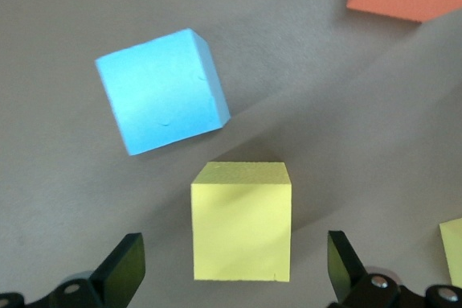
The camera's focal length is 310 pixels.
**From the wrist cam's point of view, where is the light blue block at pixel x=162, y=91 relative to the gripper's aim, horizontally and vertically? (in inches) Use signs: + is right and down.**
-1.7, -3.0

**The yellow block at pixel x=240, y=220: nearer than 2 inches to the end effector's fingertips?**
Yes.

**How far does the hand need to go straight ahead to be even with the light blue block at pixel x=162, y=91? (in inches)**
1.1

